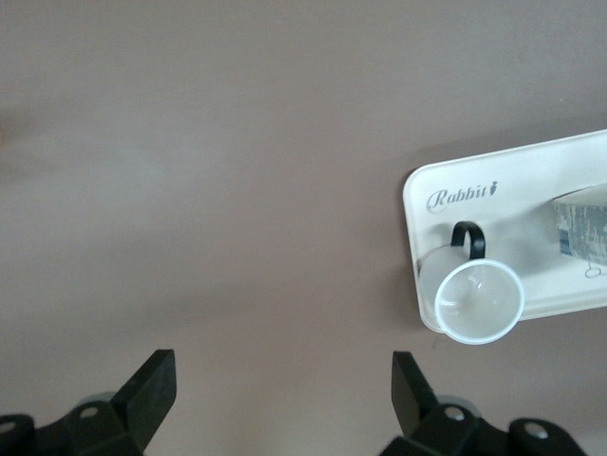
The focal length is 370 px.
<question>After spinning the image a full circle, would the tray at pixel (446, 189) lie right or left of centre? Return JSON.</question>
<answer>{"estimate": "right"}</answer>
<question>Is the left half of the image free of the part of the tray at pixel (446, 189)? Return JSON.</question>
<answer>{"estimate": "yes"}</answer>
